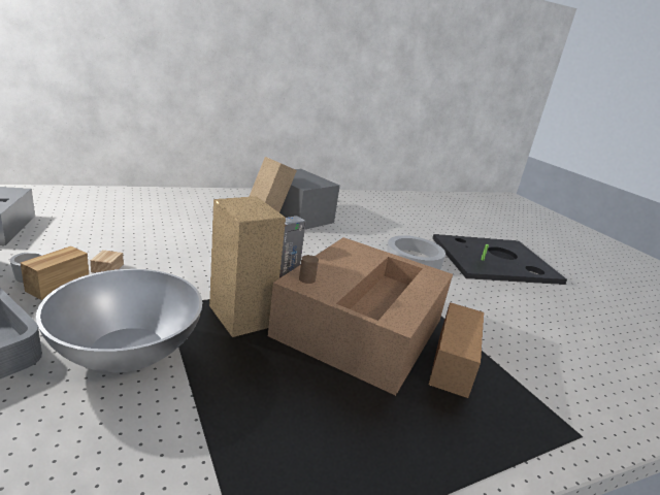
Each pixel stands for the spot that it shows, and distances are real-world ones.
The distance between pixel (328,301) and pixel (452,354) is 14 centimeters.
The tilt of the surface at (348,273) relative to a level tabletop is 0 deg.
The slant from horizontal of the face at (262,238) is 90 deg.
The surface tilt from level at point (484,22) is 90 deg.
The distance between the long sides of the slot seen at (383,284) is 5 centimeters.
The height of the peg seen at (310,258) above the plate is 3 centimeters.
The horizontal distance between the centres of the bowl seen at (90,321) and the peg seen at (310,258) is 19 centimeters.
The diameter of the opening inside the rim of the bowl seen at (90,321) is 14 centimeters.
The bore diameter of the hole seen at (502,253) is 5 centimeters.
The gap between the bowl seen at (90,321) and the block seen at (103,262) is 10 centimeters.
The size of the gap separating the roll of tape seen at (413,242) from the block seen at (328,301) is 12 centimeters.
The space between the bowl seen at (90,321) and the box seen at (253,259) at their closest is 3 centimeters.
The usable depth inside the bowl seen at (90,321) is 5 centimeters.
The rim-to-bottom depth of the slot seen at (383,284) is 3 centimeters.
